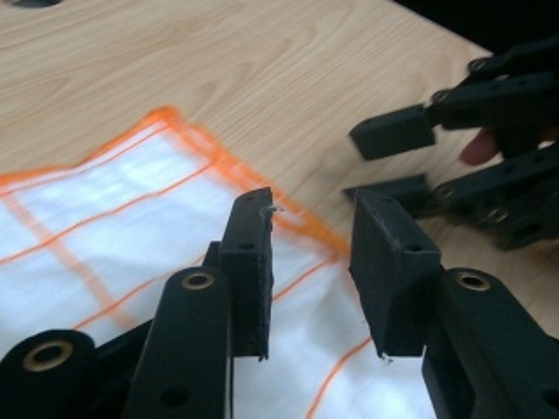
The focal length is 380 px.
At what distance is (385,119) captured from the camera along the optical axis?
7.68 inches

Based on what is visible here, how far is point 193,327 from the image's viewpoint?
60 millimetres

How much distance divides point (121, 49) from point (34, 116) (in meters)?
0.080

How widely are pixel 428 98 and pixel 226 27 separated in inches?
6.57

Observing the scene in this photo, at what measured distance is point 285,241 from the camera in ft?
0.634

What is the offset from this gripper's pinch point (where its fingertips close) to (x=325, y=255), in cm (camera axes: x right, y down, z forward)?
(1.4, 1.5, 7.6)

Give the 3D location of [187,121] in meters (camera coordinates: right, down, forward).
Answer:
(-0.056, -0.054, 0.230)

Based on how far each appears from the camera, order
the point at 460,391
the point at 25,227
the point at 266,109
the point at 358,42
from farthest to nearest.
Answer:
the point at 358,42
the point at 266,109
the point at 25,227
the point at 460,391

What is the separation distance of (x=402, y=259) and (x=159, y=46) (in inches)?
10.31

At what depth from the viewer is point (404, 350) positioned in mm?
77

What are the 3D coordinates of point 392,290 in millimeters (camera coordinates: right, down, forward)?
(22, 16, 72)

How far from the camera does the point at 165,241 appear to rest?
0.558 ft

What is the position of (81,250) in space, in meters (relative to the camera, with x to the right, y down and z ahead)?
(-0.083, 0.017, 0.157)

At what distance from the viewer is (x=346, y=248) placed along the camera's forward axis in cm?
19.4

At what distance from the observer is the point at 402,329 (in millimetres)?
75

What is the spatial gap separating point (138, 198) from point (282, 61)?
162 millimetres

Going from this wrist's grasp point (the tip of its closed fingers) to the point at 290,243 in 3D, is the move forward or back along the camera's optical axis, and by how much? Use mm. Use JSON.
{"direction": "forward", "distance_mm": 79}

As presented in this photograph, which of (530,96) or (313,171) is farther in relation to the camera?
(313,171)

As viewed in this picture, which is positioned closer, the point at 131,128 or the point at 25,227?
the point at 25,227

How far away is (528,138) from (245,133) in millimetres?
150

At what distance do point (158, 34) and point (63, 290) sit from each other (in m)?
0.214

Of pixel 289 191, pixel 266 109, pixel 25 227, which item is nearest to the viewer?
pixel 25 227

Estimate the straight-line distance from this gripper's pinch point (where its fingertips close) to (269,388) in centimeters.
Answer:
6.7

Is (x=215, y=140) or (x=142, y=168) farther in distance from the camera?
(x=215, y=140)

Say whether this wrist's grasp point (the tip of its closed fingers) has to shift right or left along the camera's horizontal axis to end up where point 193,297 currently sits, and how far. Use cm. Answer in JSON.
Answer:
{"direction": "left", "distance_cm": 2.4}

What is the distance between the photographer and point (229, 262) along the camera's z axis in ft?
0.248

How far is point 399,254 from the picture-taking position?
7.0 cm
